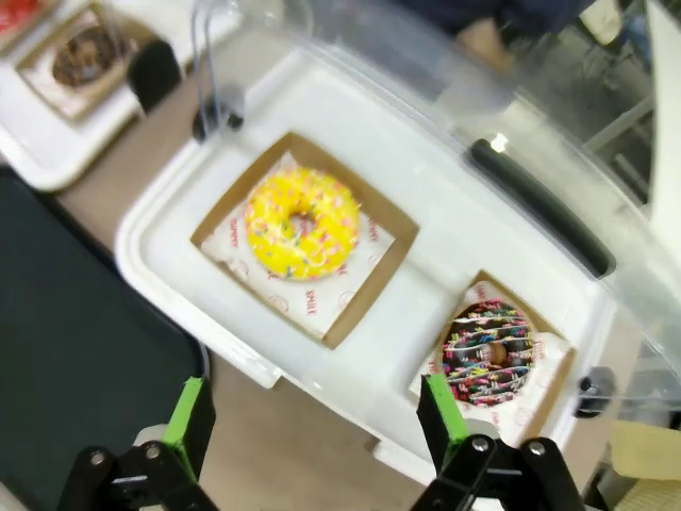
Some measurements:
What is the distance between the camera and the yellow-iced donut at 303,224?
304 millimeters.
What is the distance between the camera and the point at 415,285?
342 millimeters.
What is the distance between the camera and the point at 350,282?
329 millimeters.
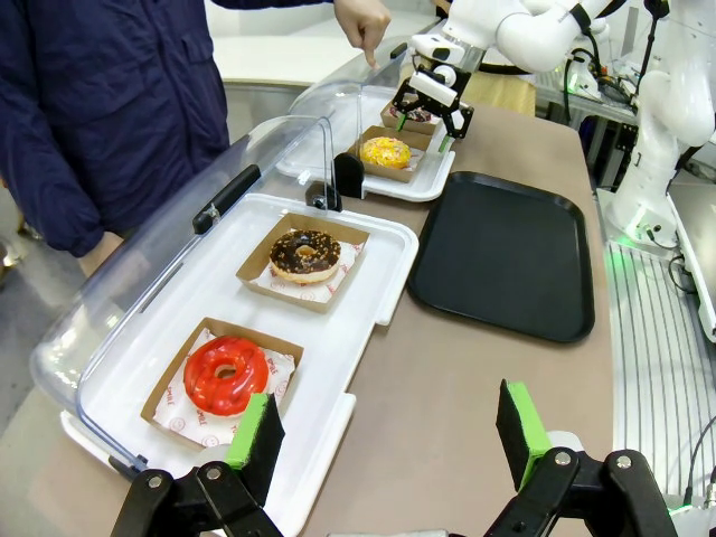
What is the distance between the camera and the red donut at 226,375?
407 millimeters.
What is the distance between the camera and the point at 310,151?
614 millimeters.
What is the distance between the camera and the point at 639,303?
681 millimeters.
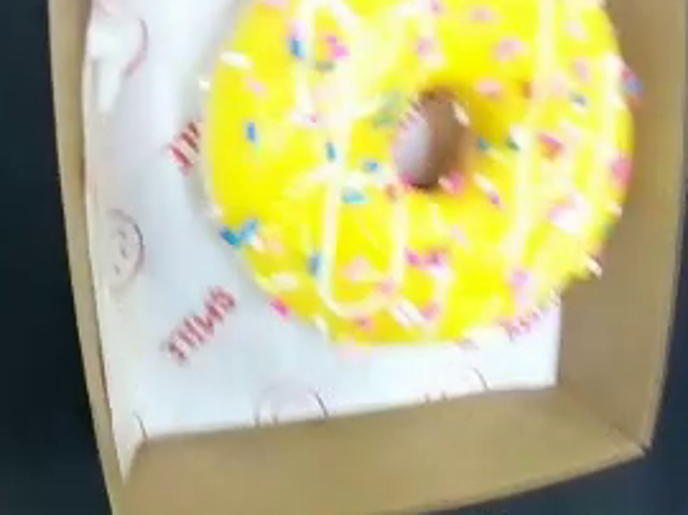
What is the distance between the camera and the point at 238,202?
171 millimeters.
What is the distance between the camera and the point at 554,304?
235 millimeters.
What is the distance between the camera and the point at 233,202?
172 millimeters.
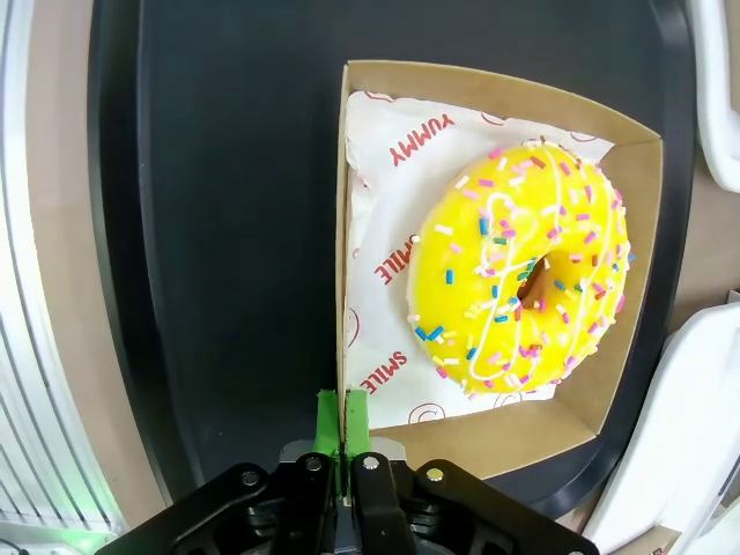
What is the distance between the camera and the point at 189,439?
157 millimeters.
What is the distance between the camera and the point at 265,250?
143 millimeters.
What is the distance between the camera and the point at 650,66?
158 millimeters.
